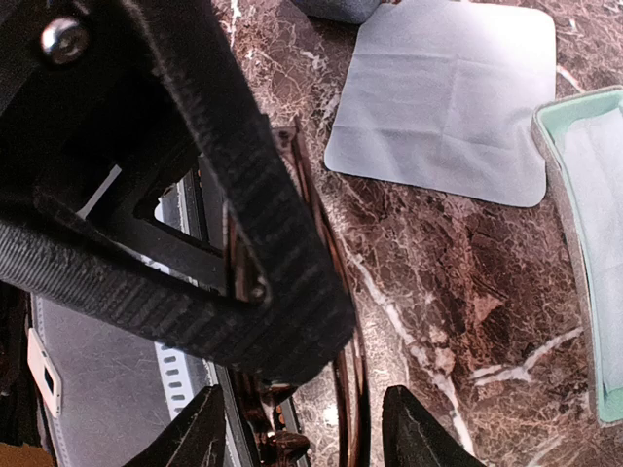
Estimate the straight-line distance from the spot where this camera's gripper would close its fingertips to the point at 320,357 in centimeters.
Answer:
5.5

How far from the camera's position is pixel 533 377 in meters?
0.128

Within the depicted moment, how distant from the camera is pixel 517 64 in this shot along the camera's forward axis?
5.95 inches

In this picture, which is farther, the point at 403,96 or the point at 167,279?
the point at 403,96

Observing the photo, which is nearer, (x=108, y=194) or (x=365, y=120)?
(x=108, y=194)

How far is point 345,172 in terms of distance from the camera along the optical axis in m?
0.198

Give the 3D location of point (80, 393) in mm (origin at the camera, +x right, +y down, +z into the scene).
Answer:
(-288, 206, 332)

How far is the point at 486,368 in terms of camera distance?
0.467 feet

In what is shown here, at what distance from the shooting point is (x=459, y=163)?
16.4cm

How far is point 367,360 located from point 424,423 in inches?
4.31

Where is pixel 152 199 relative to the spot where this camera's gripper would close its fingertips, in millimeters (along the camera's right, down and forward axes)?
(-49, -63, 7)

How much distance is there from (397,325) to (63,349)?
17.65 inches

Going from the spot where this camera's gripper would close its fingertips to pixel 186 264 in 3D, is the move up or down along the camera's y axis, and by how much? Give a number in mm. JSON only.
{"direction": "up", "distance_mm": 43}

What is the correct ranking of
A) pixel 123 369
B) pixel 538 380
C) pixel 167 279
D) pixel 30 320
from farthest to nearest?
pixel 30 320, pixel 123 369, pixel 538 380, pixel 167 279

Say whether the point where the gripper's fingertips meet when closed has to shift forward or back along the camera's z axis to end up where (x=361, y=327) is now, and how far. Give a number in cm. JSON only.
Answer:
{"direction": "forward", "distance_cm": 8.6}

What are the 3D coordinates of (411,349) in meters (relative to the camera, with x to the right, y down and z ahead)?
(0.058, 0.061, 0.164)

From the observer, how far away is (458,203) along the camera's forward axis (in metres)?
0.163

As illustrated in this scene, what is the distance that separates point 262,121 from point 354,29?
0.708ft

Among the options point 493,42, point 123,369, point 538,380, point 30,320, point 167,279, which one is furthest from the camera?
point 30,320

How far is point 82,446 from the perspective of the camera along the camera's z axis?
0.327 m

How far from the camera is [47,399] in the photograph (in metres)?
0.379

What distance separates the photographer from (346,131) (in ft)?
0.661

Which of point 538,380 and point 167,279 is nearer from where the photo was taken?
point 167,279

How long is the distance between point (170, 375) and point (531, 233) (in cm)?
27.5

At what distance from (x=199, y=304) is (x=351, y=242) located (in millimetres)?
150

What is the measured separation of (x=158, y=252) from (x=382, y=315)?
0.123 m

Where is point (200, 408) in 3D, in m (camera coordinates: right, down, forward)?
(-0.027, 0.045, 0.076)
